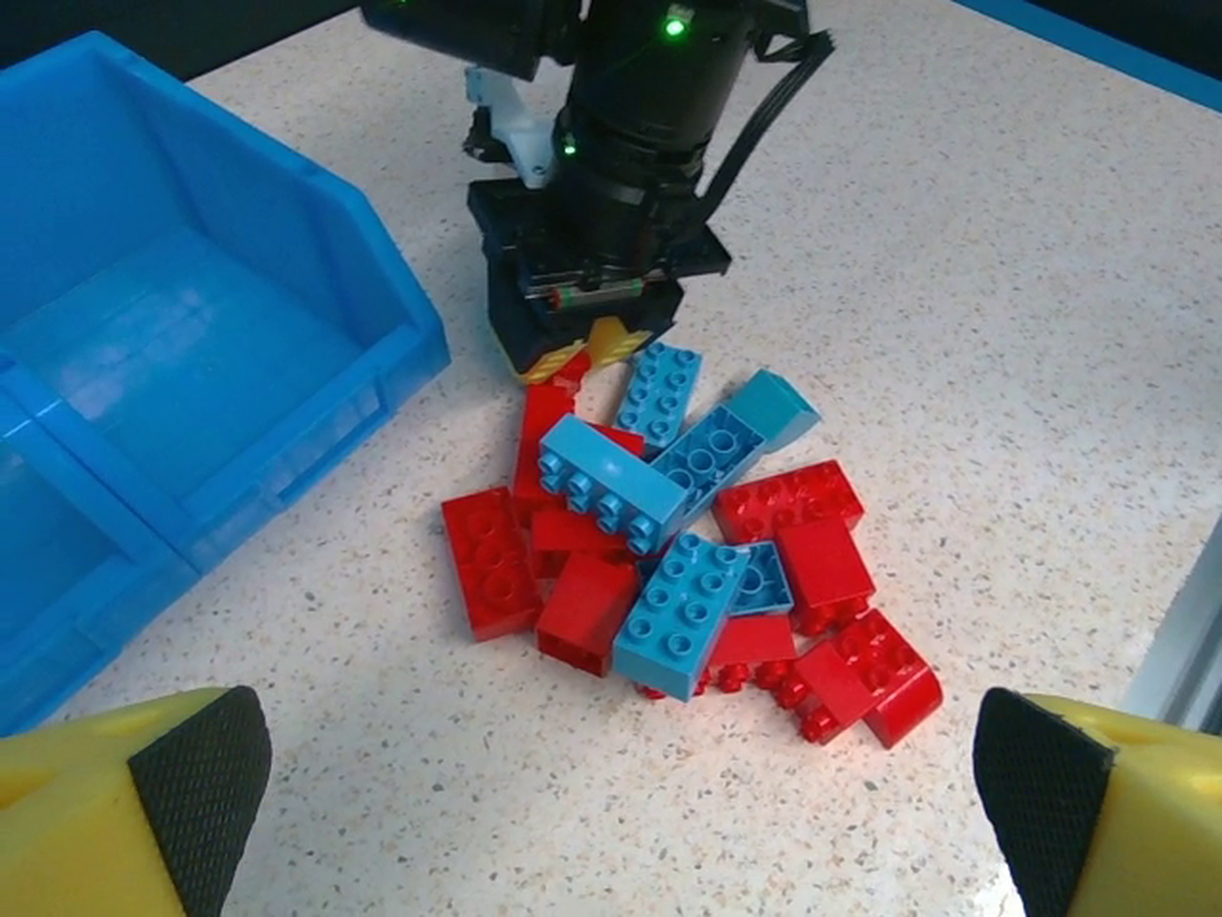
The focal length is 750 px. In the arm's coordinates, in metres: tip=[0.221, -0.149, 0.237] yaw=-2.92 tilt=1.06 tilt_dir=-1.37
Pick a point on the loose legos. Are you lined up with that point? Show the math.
Loose legos: pixel (688, 554)
Spot straight below the gripper: (596, 879)
Offset right in the image ≈ 0.034 m
Offset up in the image ≈ 0.113 m
Image right, in the arm's axes = (cos(yaw), sin(yaw)) = (cos(-2.92), sin(-2.92)) = (-0.976, -0.220)
Image up, in the arm's axes = (-sin(yaw), cos(yaw)) = (0.220, -0.976)
Move = offset right · image right + offset up · image up = 0.034 · (-0.976, -0.220) + 0.113 · (0.220, -0.976) = (-0.008, -0.118) m
New position = tip + move = (0.221, -0.149) + (-0.008, -0.118) = (0.213, -0.267) m
Distance to move = √((-0.008)² + (-0.118)²) = 0.118 m
Lined up (within 0.02 m)? 0.118 ≥ 0.02, so no
